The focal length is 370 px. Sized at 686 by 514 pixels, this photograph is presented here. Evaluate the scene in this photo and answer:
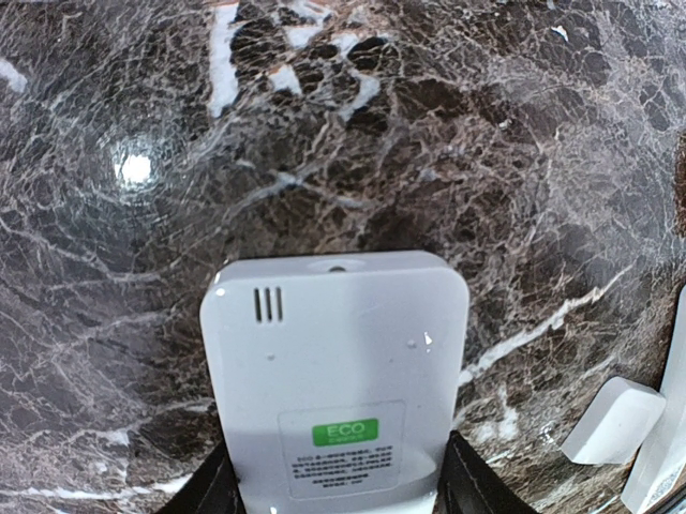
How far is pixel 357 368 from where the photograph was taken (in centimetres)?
7.2

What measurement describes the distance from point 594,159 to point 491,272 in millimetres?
47

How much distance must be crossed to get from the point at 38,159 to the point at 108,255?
0.031m

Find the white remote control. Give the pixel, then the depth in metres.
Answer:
(338, 375), 0.072 metres

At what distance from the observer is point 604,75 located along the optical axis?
78mm

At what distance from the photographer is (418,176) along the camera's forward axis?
8.0 cm

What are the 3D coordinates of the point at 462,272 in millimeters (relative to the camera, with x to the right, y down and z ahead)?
(32, 4, 88)

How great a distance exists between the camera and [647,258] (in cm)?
9.7

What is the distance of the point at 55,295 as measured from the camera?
0.250 feet

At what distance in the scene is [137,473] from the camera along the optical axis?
0.094 meters

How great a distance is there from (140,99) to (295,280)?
5.2 centimetres

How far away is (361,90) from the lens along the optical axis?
0.074 metres

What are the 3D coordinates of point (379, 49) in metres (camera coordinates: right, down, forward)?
(0.010, -0.046, 0.071)

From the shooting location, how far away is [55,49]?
2.38 inches

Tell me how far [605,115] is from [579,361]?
8.0 centimetres

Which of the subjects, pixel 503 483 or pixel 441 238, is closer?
pixel 503 483

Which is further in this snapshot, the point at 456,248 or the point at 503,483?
the point at 456,248
